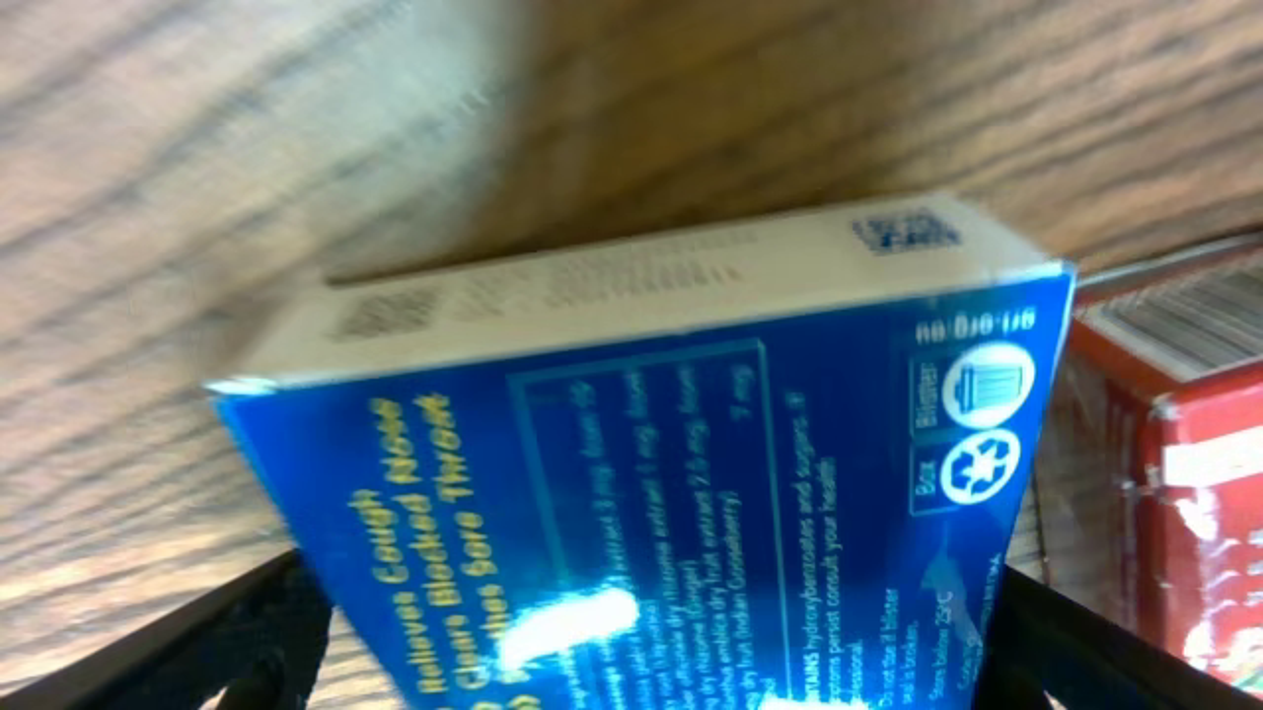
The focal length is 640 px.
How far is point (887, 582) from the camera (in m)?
0.069
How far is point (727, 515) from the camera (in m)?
0.065
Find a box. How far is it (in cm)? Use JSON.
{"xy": [642, 456], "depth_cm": 6.2}
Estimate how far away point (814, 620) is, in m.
0.071
